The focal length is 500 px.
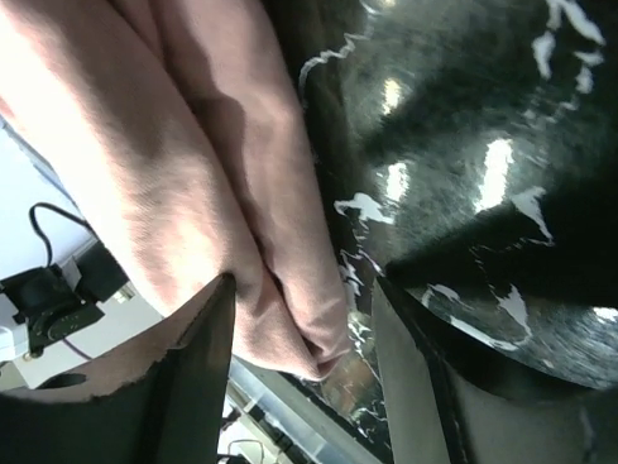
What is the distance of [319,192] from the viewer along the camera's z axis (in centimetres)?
13.6

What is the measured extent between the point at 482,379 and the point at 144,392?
4.9cm

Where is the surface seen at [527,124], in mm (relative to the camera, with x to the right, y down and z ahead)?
(33, -16, 74)

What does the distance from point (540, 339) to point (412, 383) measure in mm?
38

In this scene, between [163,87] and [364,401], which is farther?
[364,401]

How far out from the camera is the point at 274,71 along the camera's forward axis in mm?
102

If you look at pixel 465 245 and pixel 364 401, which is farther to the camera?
pixel 364 401

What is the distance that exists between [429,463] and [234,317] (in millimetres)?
74

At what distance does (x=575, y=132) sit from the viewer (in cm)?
6.9

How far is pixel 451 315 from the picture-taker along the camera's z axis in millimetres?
135

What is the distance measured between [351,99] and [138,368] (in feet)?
0.211

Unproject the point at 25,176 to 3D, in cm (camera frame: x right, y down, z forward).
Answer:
(-47.2, -9.3, 81.6)

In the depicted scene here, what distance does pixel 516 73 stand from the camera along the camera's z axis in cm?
7.0

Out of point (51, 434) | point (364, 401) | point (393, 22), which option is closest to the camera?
point (51, 434)

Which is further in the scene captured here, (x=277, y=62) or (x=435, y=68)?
(x=277, y=62)

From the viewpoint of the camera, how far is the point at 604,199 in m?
0.074

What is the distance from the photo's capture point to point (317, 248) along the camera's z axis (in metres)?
0.144

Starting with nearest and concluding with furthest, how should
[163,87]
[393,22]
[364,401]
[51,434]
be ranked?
1. [51,434]
2. [393,22]
3. [163,87]
4. [364,401]

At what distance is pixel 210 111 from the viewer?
112mm

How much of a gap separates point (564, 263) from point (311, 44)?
0.063m

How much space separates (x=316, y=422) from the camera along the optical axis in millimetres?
483

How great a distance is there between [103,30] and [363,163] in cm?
5.9

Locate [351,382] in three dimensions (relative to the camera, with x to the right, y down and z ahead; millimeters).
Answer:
(24, 83, 275)
